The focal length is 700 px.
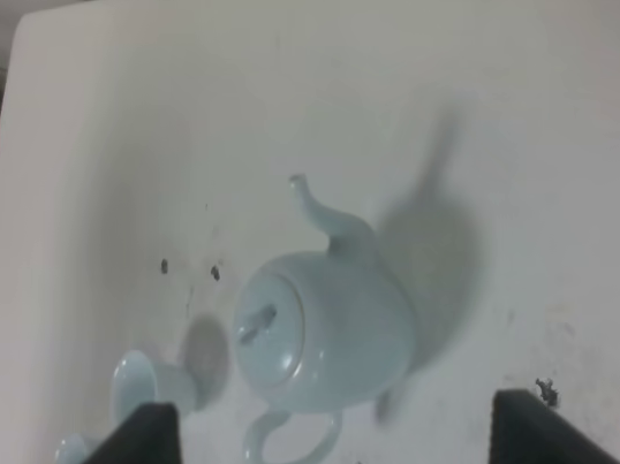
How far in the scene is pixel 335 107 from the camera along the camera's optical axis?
0.392 meters

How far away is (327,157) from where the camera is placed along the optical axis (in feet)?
1.286

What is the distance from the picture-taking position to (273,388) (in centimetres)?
28.4

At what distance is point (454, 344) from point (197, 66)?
0.295 metres

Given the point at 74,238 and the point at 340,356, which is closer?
the point at 340,356

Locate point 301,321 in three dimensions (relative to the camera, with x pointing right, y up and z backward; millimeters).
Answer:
(-3, -35, -272)

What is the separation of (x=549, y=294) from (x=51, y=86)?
1.911ft

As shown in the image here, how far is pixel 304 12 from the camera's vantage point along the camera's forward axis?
423 millimetres

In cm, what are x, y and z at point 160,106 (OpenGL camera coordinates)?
(-11.4, 9.6, -54.3)

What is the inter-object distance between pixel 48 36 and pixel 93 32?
10.9 cm

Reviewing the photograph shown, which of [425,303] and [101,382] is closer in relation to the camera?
[425,303]

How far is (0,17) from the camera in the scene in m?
0.852

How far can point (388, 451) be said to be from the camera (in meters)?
0.334

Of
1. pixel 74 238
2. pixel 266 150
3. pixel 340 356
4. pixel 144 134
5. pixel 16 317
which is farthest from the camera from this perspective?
pixel 16 317

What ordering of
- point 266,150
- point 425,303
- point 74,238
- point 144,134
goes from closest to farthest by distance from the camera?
1. point 425,303
2. point 266,150
3. point 144,134
4. point 74,238

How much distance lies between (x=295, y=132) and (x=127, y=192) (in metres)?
0.208

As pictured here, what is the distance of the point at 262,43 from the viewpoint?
451 millimetres

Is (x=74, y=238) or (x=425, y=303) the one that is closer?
(x=425, y=303)

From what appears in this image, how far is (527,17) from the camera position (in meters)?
0.307

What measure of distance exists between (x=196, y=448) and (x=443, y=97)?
0.894 ft

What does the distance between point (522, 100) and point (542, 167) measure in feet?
0.104

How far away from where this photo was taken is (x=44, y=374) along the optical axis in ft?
2.138

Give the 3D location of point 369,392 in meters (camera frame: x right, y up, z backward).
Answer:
(0.025, -0.068, -0.295)
